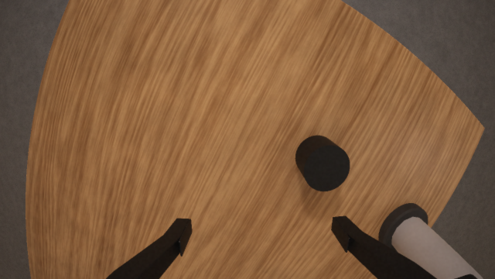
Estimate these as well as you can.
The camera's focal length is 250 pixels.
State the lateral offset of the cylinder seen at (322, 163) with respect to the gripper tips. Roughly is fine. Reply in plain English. The left/right gap between the gripper fingers and the cylinder seen at (322, 163) measures 7 centimeters to the right.
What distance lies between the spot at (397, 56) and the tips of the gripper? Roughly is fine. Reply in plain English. The Euclidean distance from the gripper fingertips to the spot at (397, 56) is 28 centimeters.
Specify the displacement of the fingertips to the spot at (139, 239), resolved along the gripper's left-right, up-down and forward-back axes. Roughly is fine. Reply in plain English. For the jaws to reach the spot at (139, 239), they need to travel 17 centimeters to the left, 12 centimeters down and 16 centimeters forward.
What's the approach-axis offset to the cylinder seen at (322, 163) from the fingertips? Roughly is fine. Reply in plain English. The approach-axis offset between the TCP and the cylinder seen at (322, 163) is 11 centimeters.
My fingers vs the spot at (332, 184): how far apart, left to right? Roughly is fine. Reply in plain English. The side-to-side move that centers the gripper on the spot at (332, 184) is 8 centimeters to the right.
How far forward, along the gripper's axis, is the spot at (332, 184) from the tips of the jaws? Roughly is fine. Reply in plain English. The gripper's remaining advance to be level with the spot at (332, 184) is 11 centimeters.
